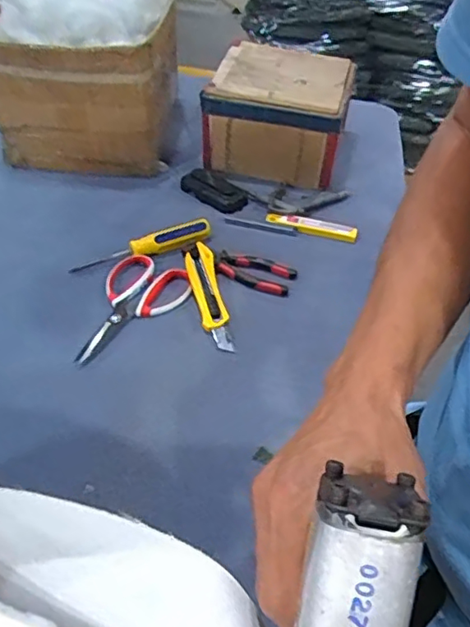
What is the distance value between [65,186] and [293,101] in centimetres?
38.1

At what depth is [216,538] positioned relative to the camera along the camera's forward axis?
51.2 centimetres

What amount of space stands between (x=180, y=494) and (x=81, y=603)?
0.254 meters

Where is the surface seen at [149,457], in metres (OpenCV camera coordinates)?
(-0.085, 0.144, 0.571)

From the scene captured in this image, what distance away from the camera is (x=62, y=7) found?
2.750ft

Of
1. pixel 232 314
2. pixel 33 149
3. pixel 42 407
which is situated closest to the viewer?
pixel 42 407

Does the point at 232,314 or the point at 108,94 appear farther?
the point at 108,94

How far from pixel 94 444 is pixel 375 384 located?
36.9 cm

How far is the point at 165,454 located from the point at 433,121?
206.9 cm

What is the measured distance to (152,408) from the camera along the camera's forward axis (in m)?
0.618

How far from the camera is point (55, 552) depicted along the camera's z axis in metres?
0.305

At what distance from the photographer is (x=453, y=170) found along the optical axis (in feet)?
1.185

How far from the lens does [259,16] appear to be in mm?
1977

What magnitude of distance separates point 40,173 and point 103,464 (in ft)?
1.907

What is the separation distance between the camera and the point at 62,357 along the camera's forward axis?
0.673m

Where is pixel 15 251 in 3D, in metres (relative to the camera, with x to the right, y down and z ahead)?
(-0.292, -0.082, 0.780)

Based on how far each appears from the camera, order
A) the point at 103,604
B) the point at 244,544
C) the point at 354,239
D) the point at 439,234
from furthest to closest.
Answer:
the point at 354,239, the point at 244,544, the point at 439,234, the point at 103,604

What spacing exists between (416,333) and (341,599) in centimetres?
16.0

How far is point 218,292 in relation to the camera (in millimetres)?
731

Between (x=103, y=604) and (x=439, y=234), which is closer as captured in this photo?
(x=103, y=604)

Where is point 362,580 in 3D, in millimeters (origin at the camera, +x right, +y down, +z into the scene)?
(48, 100, 210)

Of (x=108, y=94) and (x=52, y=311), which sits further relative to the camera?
(x=108, y=94)

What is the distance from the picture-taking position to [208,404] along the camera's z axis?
0.621 metres
